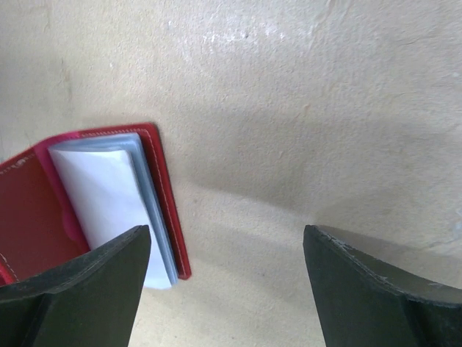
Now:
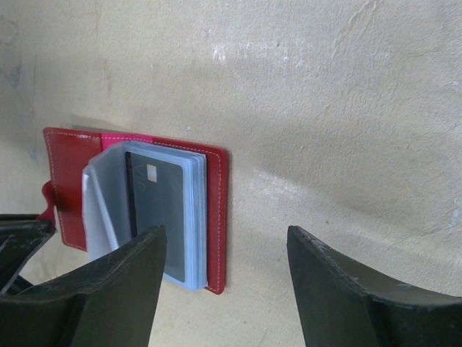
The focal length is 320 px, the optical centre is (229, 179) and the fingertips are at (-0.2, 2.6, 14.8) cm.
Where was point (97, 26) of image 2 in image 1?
[49, 21]
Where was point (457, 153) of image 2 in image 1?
[458, 157]
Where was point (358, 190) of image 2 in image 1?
[346, 200]
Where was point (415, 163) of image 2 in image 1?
[410, 169]
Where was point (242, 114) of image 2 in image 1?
[213, 117]
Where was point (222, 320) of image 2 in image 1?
[210, 335]
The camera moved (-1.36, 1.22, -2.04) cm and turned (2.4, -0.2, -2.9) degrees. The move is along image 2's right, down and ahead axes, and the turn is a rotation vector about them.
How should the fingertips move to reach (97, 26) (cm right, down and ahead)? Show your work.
Match in image 1: (49, 21)
Lens distortion: small
Without the rotation = (49, 21) rotated by (-2.4, 0.2, 2.9) degrees = (62, 29)
Shift in x = 62 − 97 = -35 px
Pixels from centre = 62 − 229 = -167 px
Depth = (focal length × move right − pixels from centre × move ahead) ÷ shift = (320 × (-1.36) − (-167) × (-2.04)) ÷ (-35) = (-435.2 − 340.68) ÷ (-35) = -775.88 ÷ (-35) = 22.2 cm
Right of the camera ≈ -9.3 cm
Down from the camera ≈ -10.7 cm
From the fingertips = (right, down, depth) − fingertips = (-9.3, -10.7, 22.2) − (-0.2, 2.6, 14.8) = (-9.1, -13.3, 7.4) cm
Between the fingers? no
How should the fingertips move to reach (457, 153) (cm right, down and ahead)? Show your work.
Match in image 1: (458, 157)
Lens distortion: small
Without the rotation = (458, 157) rotated by (-2.4, 0.2, 2.9) degrees = (460, 182)
Shift in y = 182 − 153 = 29 px
Pixels from centre = 182 − 179 = 3 px
Depth = (focal length × move down − pixels from centre × move ahead) ÷ shift = (320 × 1.22 − 3 × (-2.04)) ÷ 29 = (390.4 − (-6.12)) ÷ 29 = 396.52 ÷ 29 = 13.7 cm
Right of the camera = (x − centre x) × depth ÷ focal length = (457 − 229) × 13.7 ÷ 320 = 9.8 cm
Down from the camera = (y − centre y) × depth ÷ focal length = (153 − 179) × 13.7 ÷ 320 = -1.1 cm
From the fingertips = (right, down, depth) − fingertips = (9.8, -1.1, 13.7) − (-0.2, 2.6, 14.8) = (10.0, -3.7, -1.1) cm
Between the fingers? no
